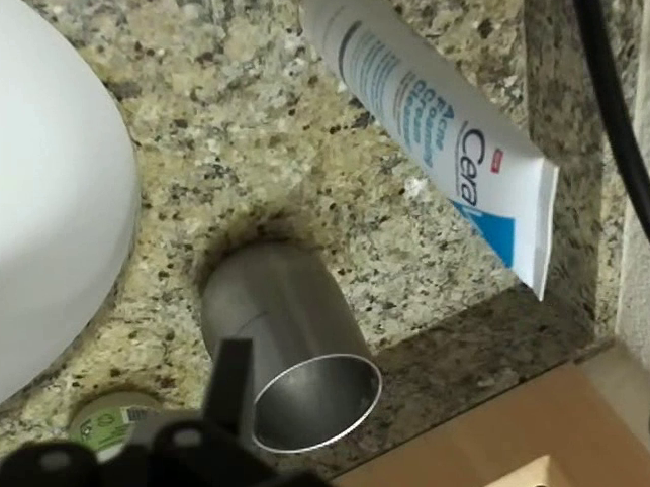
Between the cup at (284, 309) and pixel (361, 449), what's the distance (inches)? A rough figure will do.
Approximately 7 inches
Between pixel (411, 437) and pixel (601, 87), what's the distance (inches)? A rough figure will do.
Approximately 13 inches
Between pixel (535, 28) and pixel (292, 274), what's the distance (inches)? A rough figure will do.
Approximately 8 inches
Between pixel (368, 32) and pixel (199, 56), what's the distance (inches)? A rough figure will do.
Approximately 4 inches
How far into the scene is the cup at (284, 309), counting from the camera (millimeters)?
Approximately 398 millimeters
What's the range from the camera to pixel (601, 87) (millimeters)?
Approximately 251 millimeters
